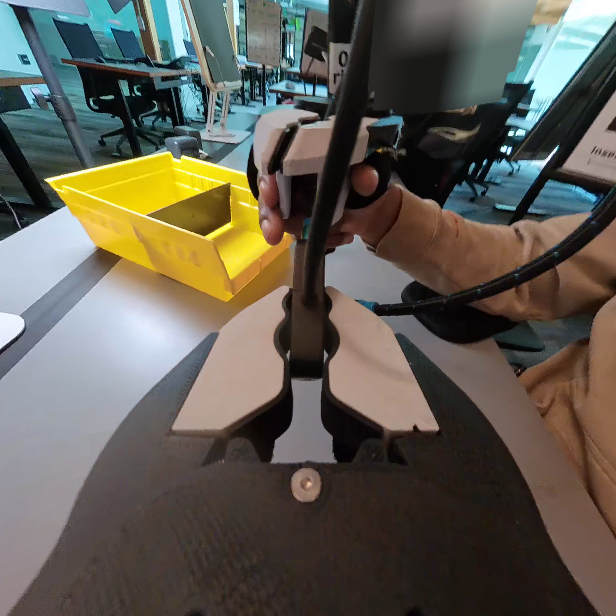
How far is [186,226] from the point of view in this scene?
1.385ft

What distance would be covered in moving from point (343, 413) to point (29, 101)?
6723 millimetres

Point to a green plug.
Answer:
(305, 230)

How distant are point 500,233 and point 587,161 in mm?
370

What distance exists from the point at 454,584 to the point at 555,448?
1.089 ft

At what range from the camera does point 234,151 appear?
2.869ft

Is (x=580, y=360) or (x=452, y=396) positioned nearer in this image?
(x=452, y=396)

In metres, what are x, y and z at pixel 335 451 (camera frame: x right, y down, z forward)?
(0.025, 0.132, 0.236)

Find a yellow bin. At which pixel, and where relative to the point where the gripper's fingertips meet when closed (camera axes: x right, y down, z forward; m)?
(110,213), offset (-0.256, -0.113, 0.190)

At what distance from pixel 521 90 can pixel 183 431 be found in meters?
1.259

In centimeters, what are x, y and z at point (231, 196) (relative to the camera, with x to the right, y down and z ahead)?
(-14.3, -20.8, 48.2)

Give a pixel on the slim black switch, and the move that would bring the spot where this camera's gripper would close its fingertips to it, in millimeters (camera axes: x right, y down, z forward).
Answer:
(305, 333), offset (-1, 19, -43)

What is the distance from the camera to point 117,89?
7.926ft

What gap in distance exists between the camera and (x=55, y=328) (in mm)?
301

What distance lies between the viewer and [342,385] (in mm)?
75

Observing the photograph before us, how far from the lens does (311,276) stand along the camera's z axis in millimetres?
95

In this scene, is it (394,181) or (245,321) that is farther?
(394,181)

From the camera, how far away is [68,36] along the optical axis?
238.1 centimetres

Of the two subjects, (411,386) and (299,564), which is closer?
(299,564)

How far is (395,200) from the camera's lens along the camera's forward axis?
0.266 m

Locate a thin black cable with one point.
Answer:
[336,133]

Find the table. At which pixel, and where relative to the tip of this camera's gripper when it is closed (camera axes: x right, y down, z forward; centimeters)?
[100,350], offset (-23.0, 5.6, 14.2)
